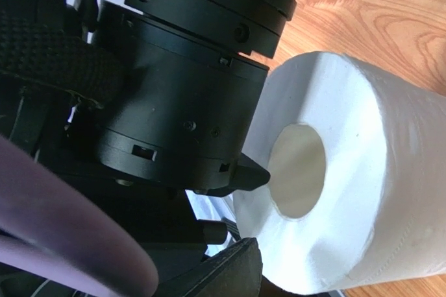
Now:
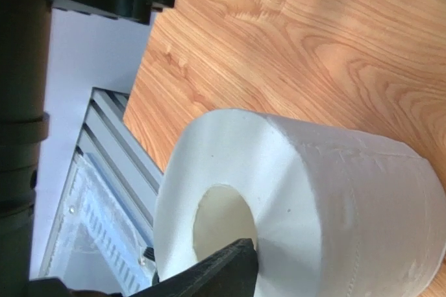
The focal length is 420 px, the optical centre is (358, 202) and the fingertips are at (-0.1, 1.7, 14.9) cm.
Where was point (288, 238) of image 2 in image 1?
[355, 159]
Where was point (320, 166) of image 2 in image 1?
[388, 96]
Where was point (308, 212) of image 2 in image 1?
[375, 135]
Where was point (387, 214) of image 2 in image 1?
out of view
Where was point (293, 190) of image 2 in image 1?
[362, 116]
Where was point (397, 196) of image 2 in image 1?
out of view
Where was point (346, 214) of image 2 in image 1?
[410, 141]
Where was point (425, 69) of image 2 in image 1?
out of view
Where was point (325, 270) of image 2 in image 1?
[387, 190]
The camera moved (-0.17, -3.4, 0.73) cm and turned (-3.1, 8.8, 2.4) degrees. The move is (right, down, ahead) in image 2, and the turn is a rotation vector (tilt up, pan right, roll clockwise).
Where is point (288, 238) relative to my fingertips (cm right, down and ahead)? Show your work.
In image 1: (355, 159)
Lens distortion: small
Without the rotation = (355, 159) rotated by (3.1, -8.8, -2.4) degrees = (287, 137)
Shift in y = 137 - 238 = -101 px
Pixels from centre = 137 - 202 = -65 px
Depth = (focal length · move down - pixels from centre · move ahead) / shift = (420 · (-3.4) - (-65) · 0.73) / (-101) = (-1428 - (-47.45)) / (-101) = -1380.55 / (-101) = 13.7 cm
Right of the camera = (x - centre x) · depth / focal length = (288 - 358) · 13.7 / 420 = -2.3 cm
Down from the camera = (y - centre y) · depth / focal length = (238 - 202) · 13.7 / 420 = 1.2 cm
Offset = (right, down, depth) - fingertips = (-2.3, 1.2, 13.7) - (-0.1, 1.7, 14.9) = (-2.2, -0.5, -1.2) cm
Between the fingers? maybe
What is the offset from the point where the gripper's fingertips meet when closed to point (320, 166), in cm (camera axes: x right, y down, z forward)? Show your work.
In image 1: (388, 96)
Lens distortion: small
Without the rotation = (388, 96) rotated by (3.1, -8.8, -2.4) degrees = (318, 71)
Shift in y = 71 - 166 = -95 px
Pixels from centre = 71 - 202 = -131 px
Depth = (focal length · move down - pixels from centre · move ahead) / shift = (420 · (-3.4) - (-131) · 0.73) / (-95) = (-1428 - (-95.63)) / (-95) = -1332.37 / (-95) = 14.0 cm
Right of the camera = (x - centre x) · depth / focal length = (320 - 358) · 14.0 / 420 = -1.3 cm
Down from the camera = (y - centre y) · depth / focal length = (166 - 202) · 14.0 / 420 = -1.2 cm
Offset = (right, down, depth) - fingertips = (-1.3, -1.2, 14.0) - (-0.1, 1.7, 14.9) = (-1.2, -2.9, -0.9) cm
Between the fingers? no
